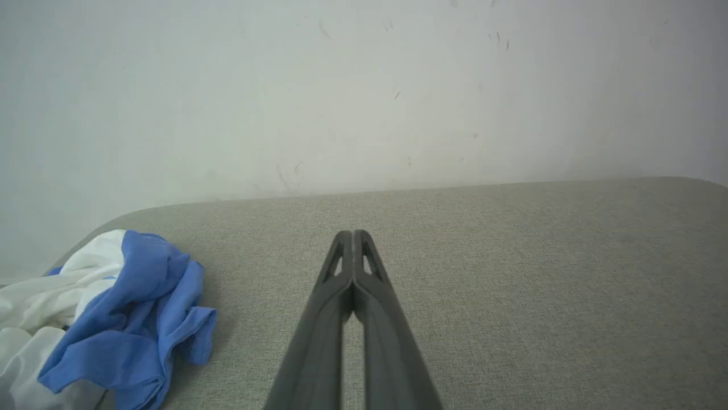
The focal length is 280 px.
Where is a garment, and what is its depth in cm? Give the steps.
Position in the image: (145, 319)
Edges: (110, 387), (189, 259)
Apparent size = sqrt((189 - 110)**2 + (387 - 259)**2) = 150 px
Real size ~ 12.2 cm
Depth = focal length * real size / apparent size = 280 * 12.2 / 150 = 22.8 cm
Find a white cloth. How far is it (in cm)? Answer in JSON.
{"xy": [54, 303], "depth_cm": 23.6}
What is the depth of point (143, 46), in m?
0.442
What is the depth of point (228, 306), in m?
0.260
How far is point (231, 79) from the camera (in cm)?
47.3
